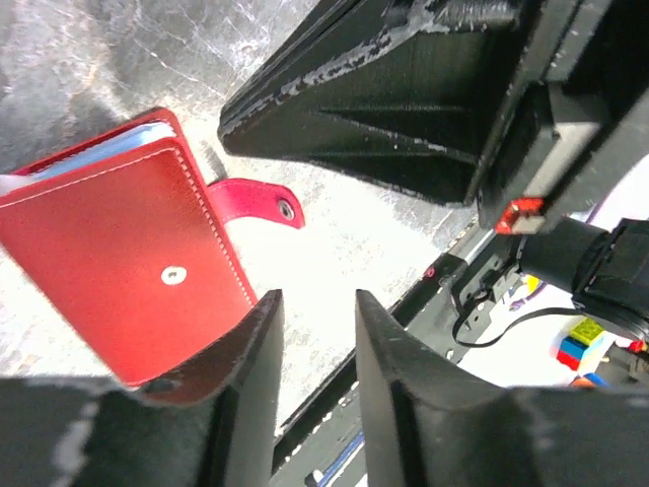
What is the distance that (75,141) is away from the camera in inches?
6.53

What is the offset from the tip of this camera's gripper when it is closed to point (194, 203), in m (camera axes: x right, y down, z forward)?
(-0.046, -0.034, 0.013)

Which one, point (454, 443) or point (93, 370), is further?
point (93, 370)

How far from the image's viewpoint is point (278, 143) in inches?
5.29

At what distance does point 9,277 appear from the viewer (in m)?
0.17

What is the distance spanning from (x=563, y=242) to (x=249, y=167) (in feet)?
0.95

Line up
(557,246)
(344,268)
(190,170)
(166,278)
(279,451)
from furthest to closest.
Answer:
1. (557,246)
2. (279,451)
3. (344,268)
4. (166,278)
5. (190,170)

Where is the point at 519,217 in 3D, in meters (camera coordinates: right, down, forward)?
(0.050, -0.007, 0.113)

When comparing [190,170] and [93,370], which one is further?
[93,370]

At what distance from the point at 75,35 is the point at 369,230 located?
19.0 cm

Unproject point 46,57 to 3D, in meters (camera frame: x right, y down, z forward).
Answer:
(-0.096, -0.064, 0.150)

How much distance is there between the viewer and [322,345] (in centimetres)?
30.4

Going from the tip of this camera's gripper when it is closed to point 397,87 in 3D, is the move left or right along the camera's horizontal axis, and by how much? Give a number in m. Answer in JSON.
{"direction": "right", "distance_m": 0.020}

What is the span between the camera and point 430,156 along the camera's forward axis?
5.18 inches

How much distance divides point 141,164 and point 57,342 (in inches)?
3.90

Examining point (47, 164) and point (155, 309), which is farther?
point (155, 309)

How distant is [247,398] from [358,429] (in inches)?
13.29

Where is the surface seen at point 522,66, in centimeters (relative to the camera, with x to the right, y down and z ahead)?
(3.6, -3.2, 8.0)

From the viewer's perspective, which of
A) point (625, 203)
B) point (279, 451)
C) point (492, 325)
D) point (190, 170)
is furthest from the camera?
point (625, 203)

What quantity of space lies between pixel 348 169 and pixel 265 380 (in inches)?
2.79

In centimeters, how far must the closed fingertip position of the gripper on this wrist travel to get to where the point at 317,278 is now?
12.6

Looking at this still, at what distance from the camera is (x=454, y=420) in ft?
0.14

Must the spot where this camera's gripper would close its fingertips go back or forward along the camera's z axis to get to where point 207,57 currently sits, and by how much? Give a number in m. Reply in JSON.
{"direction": "forward", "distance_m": 0.034}

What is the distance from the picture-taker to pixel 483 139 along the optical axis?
0.350 ft

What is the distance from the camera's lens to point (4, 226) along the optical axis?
0.480ft

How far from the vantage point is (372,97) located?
113mm
